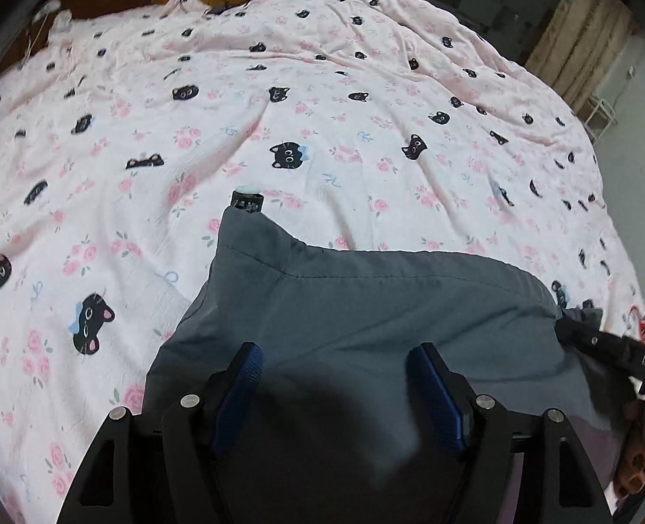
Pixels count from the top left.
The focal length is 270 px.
Prompt: Estimate depth: the point at (506,279).
Response: 12.7 cm

Prompt: Tell me the distance between the camera and the point at (389,348).
Response: 10.9 cm

Prompt: Please tell me the depth of the point at (198,246) as seen from the camera.
Response: 13.3 cm

Prompt: Length of the straight line joining the point at (198,194) and the point at (198,246)?
Response: 4.6 cm

Prompt: Calculate the distance from the point at (209,272) to the point at (389,348).
Response: 9.4 cm

Prompt: The point at (198,194) — depth?
Response: 15.8 cm

Prompt: Is the point at (209,272) more remote from the camera than the point at (286,407)? Reply YES or NO.
Response: YES

